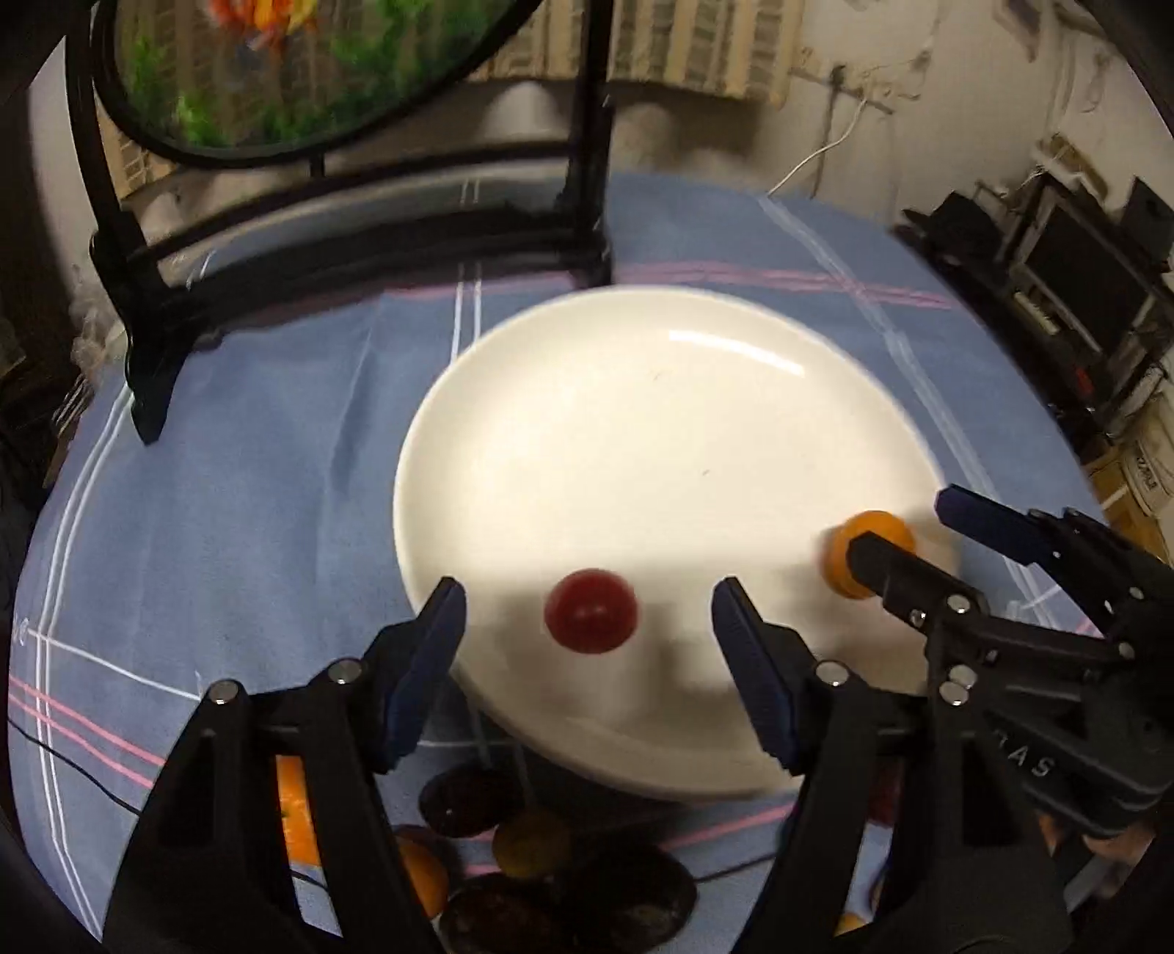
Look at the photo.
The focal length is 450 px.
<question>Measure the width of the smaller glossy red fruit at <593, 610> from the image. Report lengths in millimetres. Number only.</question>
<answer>31</answer>
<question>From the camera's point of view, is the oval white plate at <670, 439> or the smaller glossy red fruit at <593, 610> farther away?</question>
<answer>oval white plate</answer>
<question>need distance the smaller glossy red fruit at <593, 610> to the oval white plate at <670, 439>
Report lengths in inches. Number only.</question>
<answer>4</answer>
